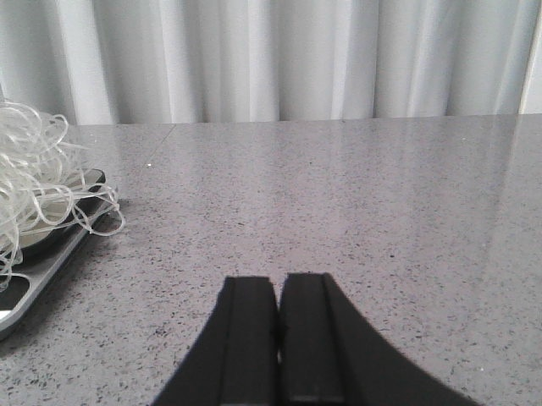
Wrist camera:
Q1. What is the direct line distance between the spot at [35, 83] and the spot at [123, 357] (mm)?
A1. That's roughly 602 mm.

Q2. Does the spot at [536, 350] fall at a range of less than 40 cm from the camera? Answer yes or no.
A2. yes

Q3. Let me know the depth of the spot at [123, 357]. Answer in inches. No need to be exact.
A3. I'd estimate 9 in.

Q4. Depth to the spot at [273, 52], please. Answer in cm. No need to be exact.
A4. It's about 66 cm away.

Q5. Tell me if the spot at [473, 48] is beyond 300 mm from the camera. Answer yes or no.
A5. yes

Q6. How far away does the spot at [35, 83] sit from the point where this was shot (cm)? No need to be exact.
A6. Depth: 68 cm.

